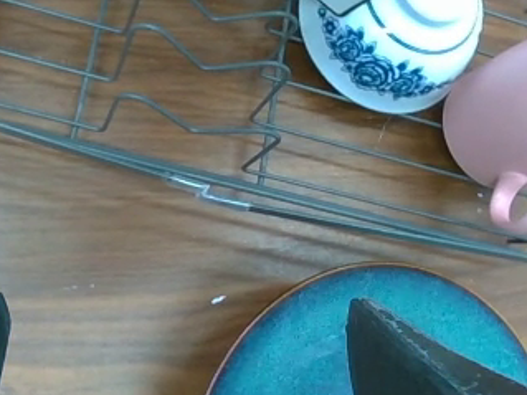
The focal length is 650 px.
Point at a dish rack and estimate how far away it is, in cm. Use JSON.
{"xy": [212, 103], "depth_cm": 39.9}
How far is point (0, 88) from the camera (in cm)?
36.7
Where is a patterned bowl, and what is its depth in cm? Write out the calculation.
Position in the image: (395, 52)
Edges: (314, 62), (482, 26)
Size in pixels = sqrt((482 - 314)^2 + (62 - 26)^2) = 172 px
Actual size: about 9.9 cm
Depth = focal length * actual size / size in pixels = 650 * 9.9 / 172 = 37.4 cm
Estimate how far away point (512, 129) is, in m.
0.356
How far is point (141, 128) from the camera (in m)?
0.385
